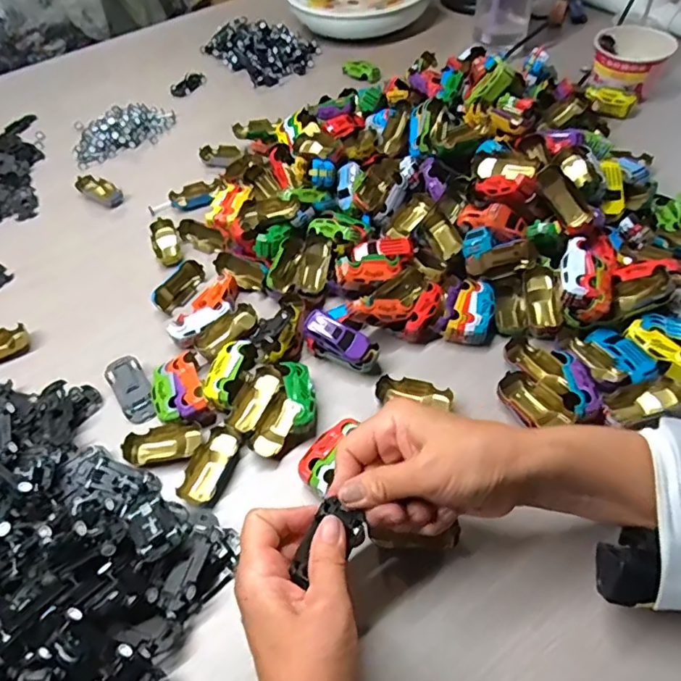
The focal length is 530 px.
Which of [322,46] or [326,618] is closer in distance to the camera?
[326,618]

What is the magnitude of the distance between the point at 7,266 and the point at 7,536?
0.345 metres

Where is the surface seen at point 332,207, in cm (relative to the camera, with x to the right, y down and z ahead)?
(-0.9, -14.8, 58.4)

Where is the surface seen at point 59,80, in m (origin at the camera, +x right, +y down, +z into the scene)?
(-0.457, -0.423, 0.852)

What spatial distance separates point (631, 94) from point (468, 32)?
29.5 centimetres

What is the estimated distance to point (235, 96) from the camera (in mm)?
798

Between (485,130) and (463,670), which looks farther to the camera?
(485,130)

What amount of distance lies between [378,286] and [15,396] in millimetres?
347

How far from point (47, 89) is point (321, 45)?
44.6 centimetres

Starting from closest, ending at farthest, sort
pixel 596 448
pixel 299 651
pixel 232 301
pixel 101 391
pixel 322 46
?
pixel 299 651 → pixel 596 448 → pixel 101 391 → pixel 232 301 → pixel 322 46

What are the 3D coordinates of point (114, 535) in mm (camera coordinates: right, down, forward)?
(-158, 136, 367)

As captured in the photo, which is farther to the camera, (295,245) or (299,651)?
(295,245)

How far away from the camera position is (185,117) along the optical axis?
774mm

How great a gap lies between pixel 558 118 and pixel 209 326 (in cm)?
49.2

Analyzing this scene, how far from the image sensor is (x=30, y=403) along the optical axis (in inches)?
18.15

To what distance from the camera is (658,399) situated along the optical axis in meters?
0.425

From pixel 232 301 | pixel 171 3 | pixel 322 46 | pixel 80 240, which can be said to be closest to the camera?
pixel 232 301

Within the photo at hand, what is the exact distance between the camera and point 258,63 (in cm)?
84.0

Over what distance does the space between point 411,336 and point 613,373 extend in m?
0.174

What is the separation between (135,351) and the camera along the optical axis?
1.668ft

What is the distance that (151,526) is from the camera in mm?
364

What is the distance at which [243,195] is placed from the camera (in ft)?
2.017

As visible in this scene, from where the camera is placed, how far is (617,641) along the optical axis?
1.123 feet
